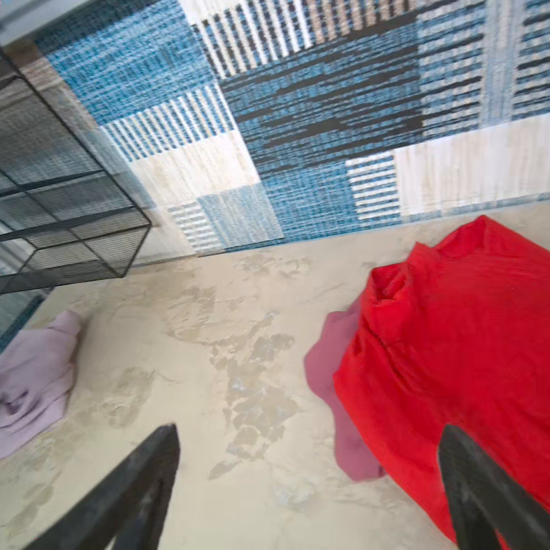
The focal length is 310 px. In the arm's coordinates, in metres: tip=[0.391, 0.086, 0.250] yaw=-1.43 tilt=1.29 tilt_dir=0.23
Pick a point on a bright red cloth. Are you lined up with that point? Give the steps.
Bright red cloth: pixel (516, 356)
Spot straight below the gripper: below the picture
Error right in the picture ≈ 0.133 m
Error up in the picture ≈ 0.109 m
Picture right, in the arm's axes = (cos(yaw), sin(yaw)) = (cos(-1.43), sin(-1.43)) = (0.140, -0.990)
Picture up, in the arm's axes = (-sin(yaw), cos(yaw)) = (0.990, 0.140)
Move = error right × picture right + error up × picture up = 0.133 × (0.140, -0.990) + 0.109 × (0.990, 0.140) = (0.127, -0.116) m
Target = tip + move = (0.391, 0.086) + (0.127, -0.116) = (0.518, -0.030) m
Length of the move = √(0.127² + (-0.116)²) = 0.172 m
Lined up (within 0.02 m)? 0.172 ≥ 0.02, so no
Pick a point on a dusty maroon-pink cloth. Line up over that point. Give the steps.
Dusty maroon-pink cloth: pixel (330, 356)
Spot straight below the gripper: below the picture
Error right in the picture ≈ -0.031 m
Error up in the picture ≈ 0.146 m
Picture right, in the arm's axes = (cos(yaw), sin(yaw)) = (cos(-1.43), sin(-1.43)) = (0.140, -0.990)
Picture up, in the arm's axes = (-sin(yaw), cos(yaw)) = (0.990, 0.140)
Move = error right × picture right + error up × picture up = -0.031 × (0.140, -0.990) + 0.146 × (0.990, 0.140) = (0.140, 0.051) m
Target = tip + move = (0.391, 0.086) + (0.140, 0.051) = (0.531, 0.137) m
Length of the move = √(0.140² + 0.051²) = 0.149 m
Lined up to begin with (within 0.02 m)? 0.149 ≥ 0.02, so no
